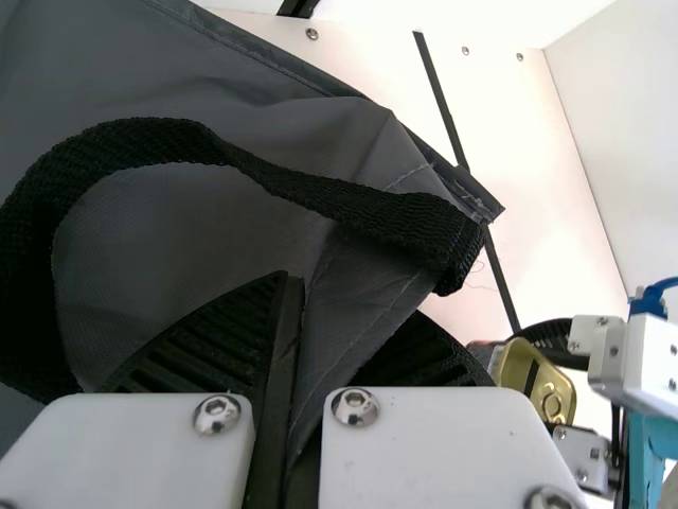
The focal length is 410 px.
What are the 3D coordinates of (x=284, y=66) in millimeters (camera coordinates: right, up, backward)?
(-43, 144, -328)

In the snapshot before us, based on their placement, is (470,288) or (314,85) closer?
(314,85)

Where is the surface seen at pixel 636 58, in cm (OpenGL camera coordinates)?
(43.7, 27.8, -60.2)

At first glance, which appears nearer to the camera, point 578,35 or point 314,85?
point 314,85

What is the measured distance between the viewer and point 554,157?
63.6 centimetres

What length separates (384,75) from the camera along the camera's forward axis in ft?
1.569

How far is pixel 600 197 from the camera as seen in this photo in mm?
664

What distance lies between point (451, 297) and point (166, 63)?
0.351m

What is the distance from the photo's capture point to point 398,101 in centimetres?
48.3

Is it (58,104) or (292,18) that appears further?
(292,18)

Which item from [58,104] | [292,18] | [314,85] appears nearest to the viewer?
[58,104]

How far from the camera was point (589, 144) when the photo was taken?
2.182 feet

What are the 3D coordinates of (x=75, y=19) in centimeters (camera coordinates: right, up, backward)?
(-18.3, 15.9, -28.5)

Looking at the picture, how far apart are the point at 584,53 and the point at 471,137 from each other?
29.7 cm

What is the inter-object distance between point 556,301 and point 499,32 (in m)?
0.395

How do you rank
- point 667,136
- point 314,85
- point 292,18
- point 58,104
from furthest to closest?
point 667,136, point 292,18, point 314,85, point 58,104

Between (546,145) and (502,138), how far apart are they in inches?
4.17

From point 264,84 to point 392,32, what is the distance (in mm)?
258

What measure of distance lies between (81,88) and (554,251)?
1.891 feet

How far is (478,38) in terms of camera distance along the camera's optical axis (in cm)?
59.5

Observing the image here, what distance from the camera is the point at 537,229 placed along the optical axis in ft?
1.869

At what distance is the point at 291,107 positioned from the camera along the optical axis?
12.44 inches

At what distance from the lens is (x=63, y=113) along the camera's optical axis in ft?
0.881
